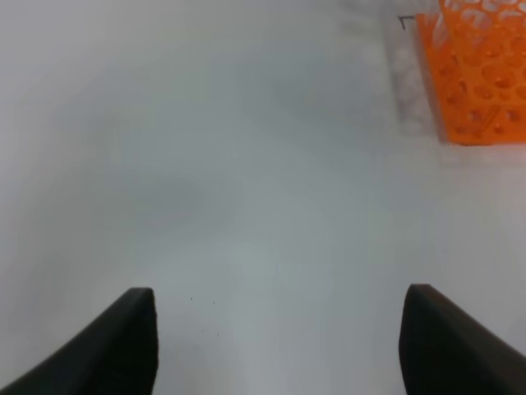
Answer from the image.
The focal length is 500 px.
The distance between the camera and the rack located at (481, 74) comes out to 16.1 in.
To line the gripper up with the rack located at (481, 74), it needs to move 6.8 in to the right.
